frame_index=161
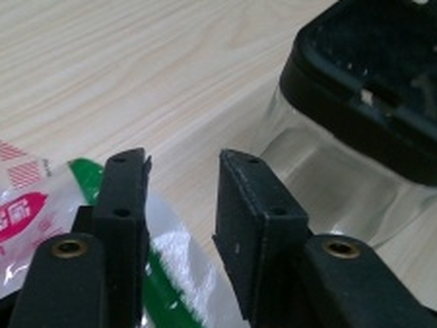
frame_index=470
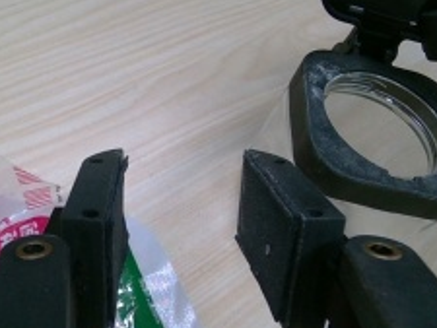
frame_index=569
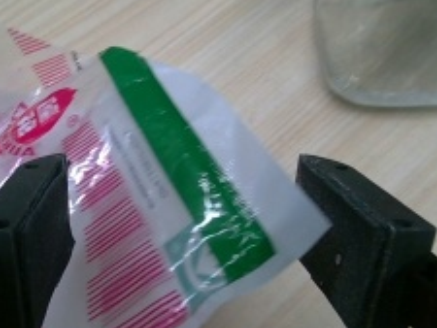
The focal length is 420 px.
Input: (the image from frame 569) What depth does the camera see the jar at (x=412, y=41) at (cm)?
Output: 20.5 cm
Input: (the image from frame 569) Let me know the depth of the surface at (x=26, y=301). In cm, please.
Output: 6.6 cm
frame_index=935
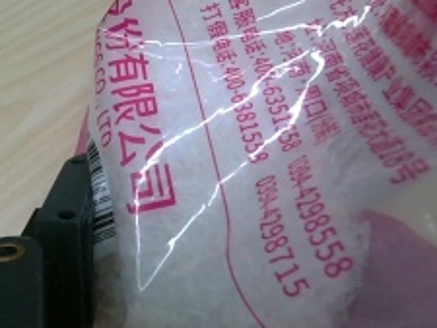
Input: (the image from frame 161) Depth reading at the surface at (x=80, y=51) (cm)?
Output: 25.9 cm
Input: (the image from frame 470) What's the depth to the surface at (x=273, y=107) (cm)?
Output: 29.9 cm
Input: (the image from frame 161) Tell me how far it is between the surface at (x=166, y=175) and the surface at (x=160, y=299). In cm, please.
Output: 11.0 cm
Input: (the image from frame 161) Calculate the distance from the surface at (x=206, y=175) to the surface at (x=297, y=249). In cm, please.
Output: 14.2 cm
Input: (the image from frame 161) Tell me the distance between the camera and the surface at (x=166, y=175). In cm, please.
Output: 21.5 cm
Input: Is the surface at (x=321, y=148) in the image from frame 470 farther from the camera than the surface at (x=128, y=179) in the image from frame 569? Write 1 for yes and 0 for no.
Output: 1
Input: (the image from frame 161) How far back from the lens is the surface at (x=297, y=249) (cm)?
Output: 8.1 cm
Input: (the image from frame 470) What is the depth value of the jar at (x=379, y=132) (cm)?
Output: 20.8 cm
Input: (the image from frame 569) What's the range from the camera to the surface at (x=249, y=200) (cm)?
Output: 9.3 cm
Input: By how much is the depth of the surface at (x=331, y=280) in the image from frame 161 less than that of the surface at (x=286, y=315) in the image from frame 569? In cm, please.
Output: 7.7 cm
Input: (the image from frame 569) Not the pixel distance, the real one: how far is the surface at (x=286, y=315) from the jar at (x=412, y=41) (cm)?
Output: 13.7 cm
